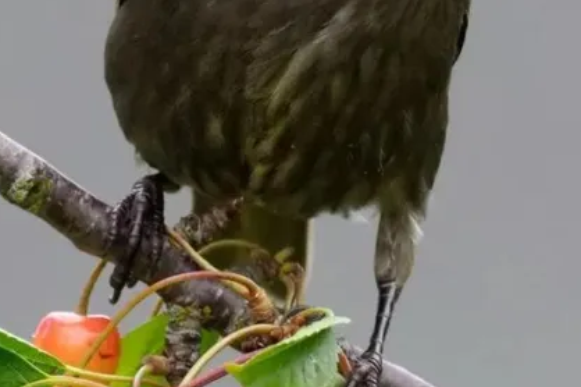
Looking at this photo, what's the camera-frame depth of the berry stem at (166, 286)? ~430 millimetres
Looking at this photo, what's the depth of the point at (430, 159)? ~599 millimetres
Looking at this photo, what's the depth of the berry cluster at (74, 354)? ~447 millimetres
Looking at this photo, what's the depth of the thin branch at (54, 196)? ~493 millimetres
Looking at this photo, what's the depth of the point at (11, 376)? ~386 millimetres
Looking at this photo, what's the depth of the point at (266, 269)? ~540 millimetres
